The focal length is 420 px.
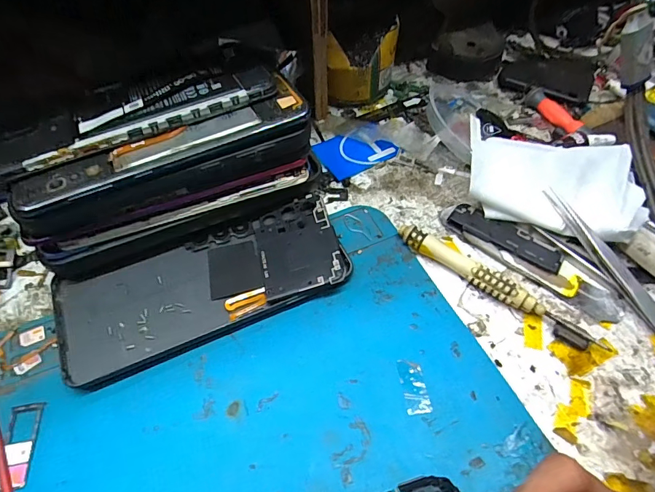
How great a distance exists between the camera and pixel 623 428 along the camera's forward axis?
0.662 ft

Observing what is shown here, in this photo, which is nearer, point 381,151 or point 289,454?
point 289,454

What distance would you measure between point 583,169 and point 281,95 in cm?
19.0

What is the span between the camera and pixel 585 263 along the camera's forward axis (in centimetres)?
25.2

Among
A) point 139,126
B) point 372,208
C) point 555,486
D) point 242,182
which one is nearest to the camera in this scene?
point 555,486

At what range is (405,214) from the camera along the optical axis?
28.6 cm

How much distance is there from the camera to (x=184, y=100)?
231 mm

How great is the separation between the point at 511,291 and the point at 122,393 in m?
0.216

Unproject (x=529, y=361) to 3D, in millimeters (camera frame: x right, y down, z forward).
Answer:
(108, 61, 223)

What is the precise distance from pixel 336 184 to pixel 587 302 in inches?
6.82

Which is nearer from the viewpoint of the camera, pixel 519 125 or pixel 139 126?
pixel 139 126

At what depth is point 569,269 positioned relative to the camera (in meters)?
0.258

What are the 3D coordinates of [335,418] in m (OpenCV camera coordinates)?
(0.004, 0.085, 0.207)

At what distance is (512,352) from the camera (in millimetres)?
227

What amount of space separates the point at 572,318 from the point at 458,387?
0.268 feet

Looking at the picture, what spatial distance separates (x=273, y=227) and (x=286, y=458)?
13.3 cm

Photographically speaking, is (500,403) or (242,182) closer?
(500,403)

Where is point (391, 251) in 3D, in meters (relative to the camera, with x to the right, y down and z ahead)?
(0.040, 0.003, 0.266)

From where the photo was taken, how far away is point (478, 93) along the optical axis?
1.192 ft

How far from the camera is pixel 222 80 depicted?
0.239 meters

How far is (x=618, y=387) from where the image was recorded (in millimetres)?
215

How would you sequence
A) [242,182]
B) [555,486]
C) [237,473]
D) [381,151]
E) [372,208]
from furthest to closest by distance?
[381,151] → [372,208] → [242,182] → [237,473] → [555,486]

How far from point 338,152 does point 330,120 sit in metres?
0.041
